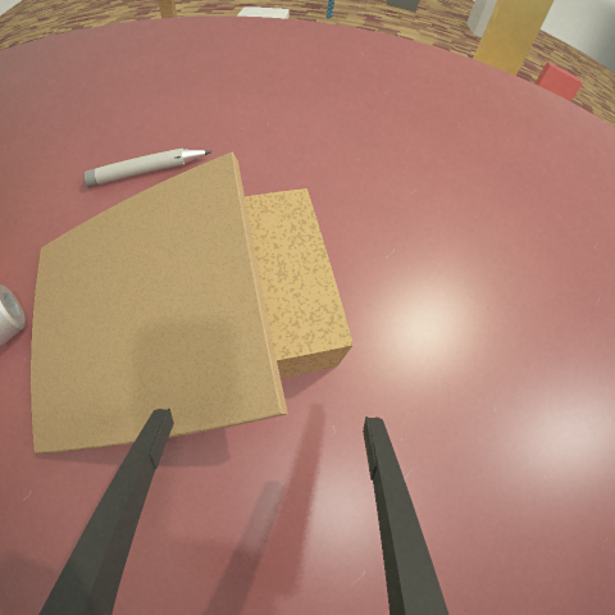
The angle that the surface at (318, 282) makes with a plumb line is 90 degrees.
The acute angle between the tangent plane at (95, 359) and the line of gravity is 72 degrees.
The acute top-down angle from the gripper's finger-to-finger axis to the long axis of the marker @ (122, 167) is 14 degrees.
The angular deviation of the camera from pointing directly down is 23 degrees.
